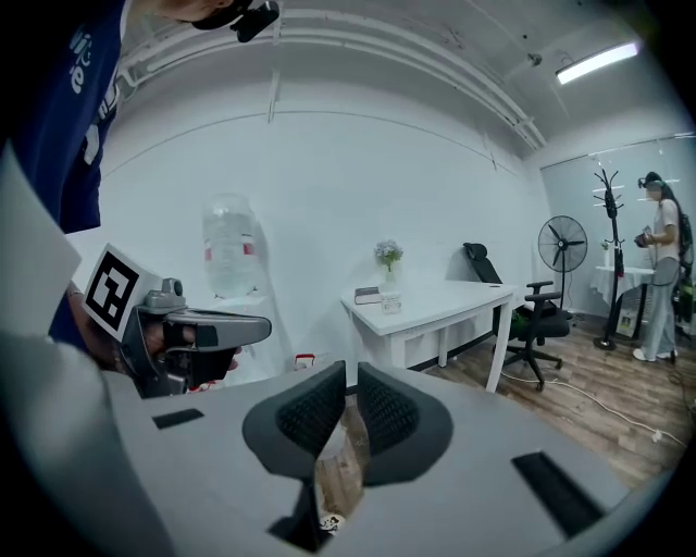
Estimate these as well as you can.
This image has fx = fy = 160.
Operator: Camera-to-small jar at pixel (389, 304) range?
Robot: ~578 mm
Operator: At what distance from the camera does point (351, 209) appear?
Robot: ~1047 mm
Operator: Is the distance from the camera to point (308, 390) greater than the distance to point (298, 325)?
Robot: No
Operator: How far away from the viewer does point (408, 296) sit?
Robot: ~859 mm
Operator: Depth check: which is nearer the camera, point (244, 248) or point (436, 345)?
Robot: Point (244, 248)
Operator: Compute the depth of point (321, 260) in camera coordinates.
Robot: ~1018 mm
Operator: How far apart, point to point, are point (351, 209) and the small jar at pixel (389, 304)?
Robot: ~741 mm
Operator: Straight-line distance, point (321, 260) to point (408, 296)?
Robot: ~563 mm
